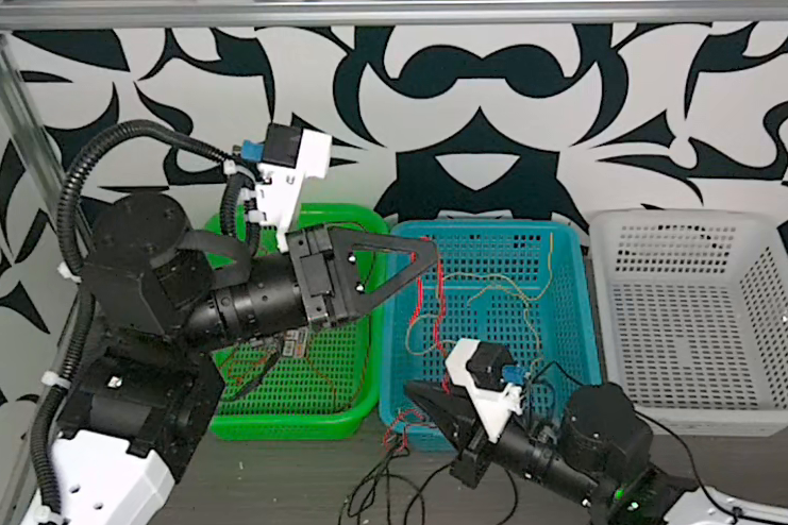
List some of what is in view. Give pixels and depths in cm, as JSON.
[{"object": "white plastic basket", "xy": [707, 320], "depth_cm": 116.3}]
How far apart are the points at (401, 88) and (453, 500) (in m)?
0.537
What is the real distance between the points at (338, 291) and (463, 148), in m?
0.636
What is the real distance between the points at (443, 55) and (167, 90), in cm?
36.7
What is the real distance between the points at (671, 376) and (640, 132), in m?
0.343
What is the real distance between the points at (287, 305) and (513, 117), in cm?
64.6
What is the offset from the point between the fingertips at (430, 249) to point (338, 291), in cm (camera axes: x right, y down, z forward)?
-6.3, 3.3, -3.1
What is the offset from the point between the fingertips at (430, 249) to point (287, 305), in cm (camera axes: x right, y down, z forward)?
-9.7, 4.3, -3.8
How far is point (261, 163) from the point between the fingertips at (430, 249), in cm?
13.4
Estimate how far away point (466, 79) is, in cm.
106.1
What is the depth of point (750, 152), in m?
1.152
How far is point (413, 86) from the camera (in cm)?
104.9
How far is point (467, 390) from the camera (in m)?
0.669
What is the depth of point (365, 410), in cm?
95.2
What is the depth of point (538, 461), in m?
0.695
